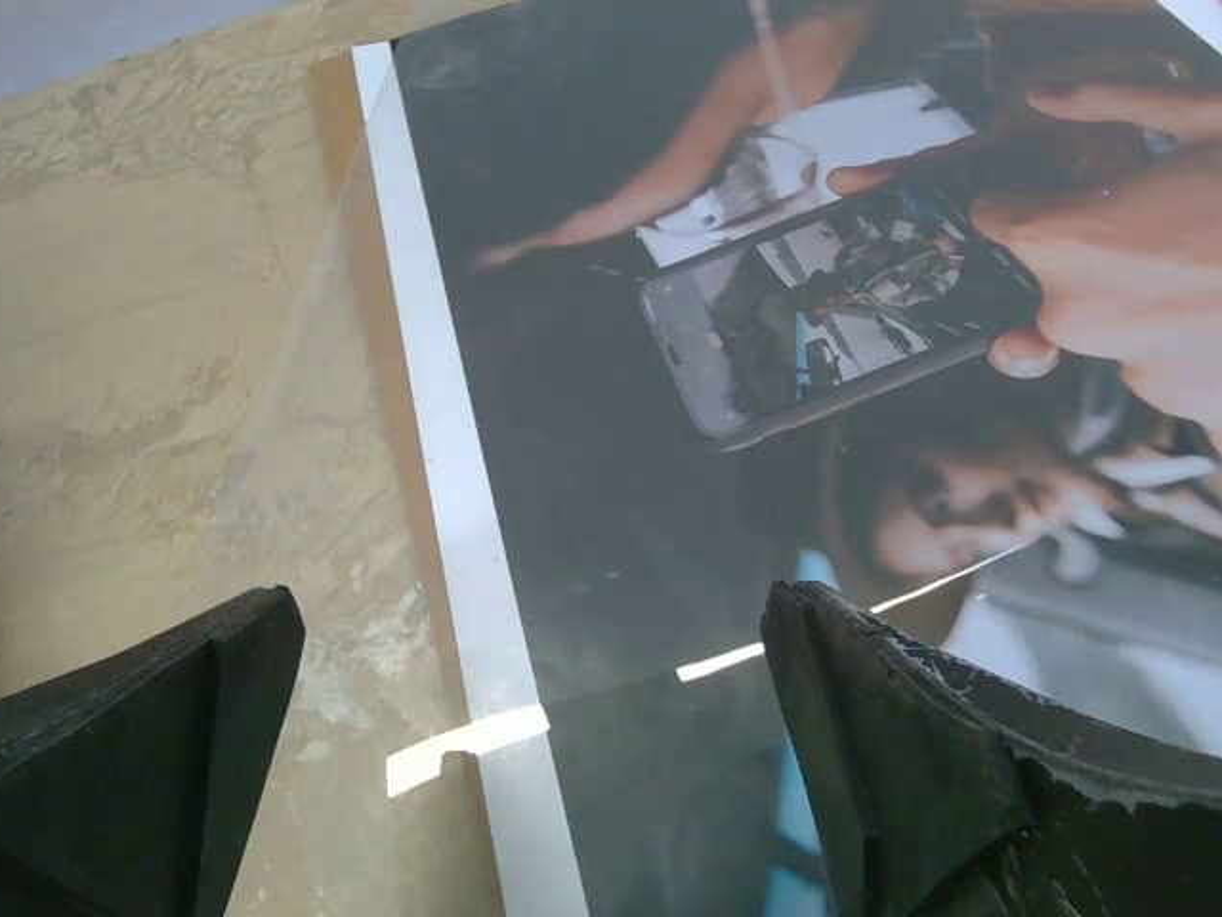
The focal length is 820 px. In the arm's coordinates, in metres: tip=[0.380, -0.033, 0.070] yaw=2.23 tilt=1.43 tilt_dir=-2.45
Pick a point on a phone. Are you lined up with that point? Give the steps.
Phone: at (867, 295)
Spot straight below the gripper: (587, 699)
Offset right in the picture ~ 0.084 m
Offset up in the picture ~ 0.113 m
Picture right, in the arm's axes = (cos(yaw), sin(yaw)) = (cos(2.23), sin(2.23)) = (-0.612, 0.790)
Picture up, in the arm's axes = (-sin(yaw), cos(yaw)) = (-0.790, -0.612)
Move = offset right * picture right + offset up * picture up = 0.084 * (-0.612, 0.790) + 0.113 * (-0.790, -0.612) = (-0.141, -0.003) m
New position = tip + move = (0.380, -0.033) + (-0.141, -0.003) = (0.239, -0.036) m
Length of the move = sqrt((-0.141)**2 + (-0.003)**2) = 0.141 m
Lined up (within 0.02 m)? 0.141 >= 0.02, so no
